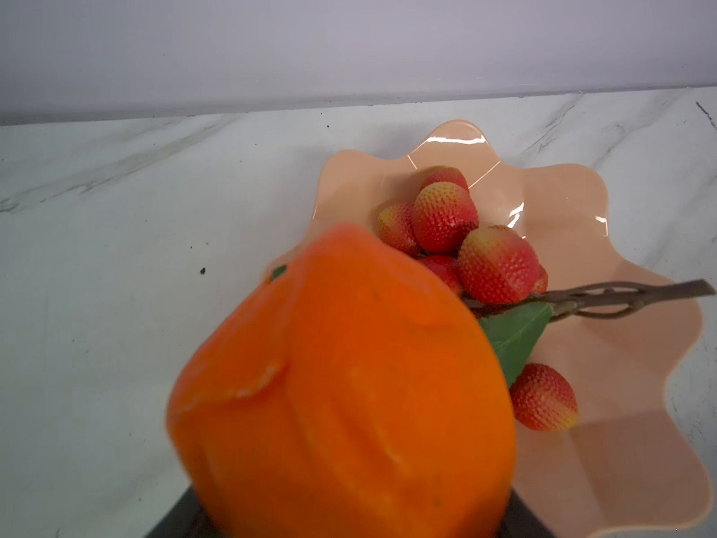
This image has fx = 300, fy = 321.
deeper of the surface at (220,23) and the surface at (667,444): The surface at (220,23).
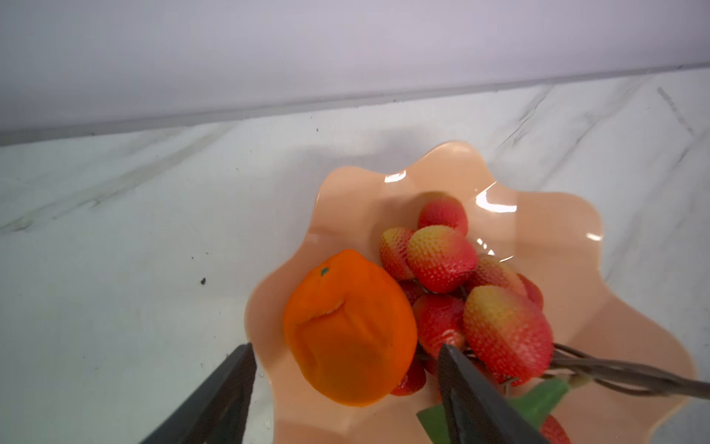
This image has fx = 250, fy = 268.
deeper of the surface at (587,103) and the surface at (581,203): The surface at (587,103).
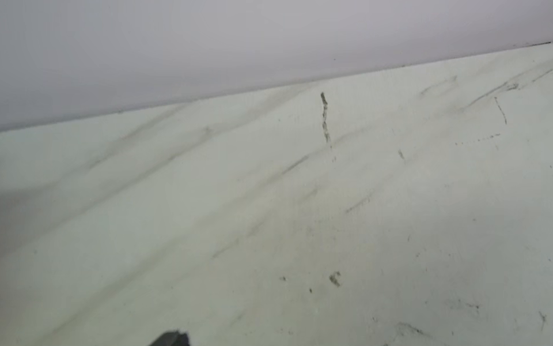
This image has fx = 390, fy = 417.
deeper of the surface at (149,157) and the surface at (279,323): The surface at (149,157).
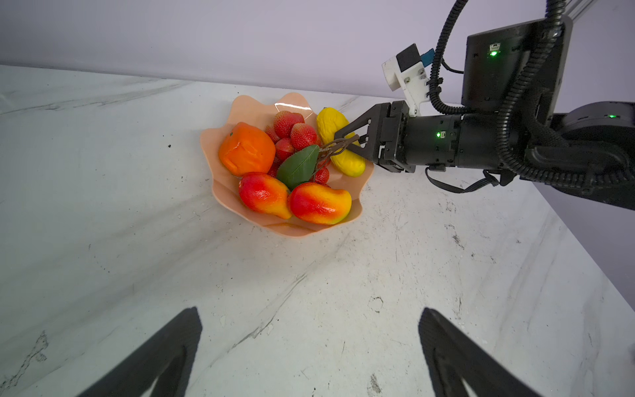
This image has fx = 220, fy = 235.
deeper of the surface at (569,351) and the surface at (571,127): The surface at (569,351).
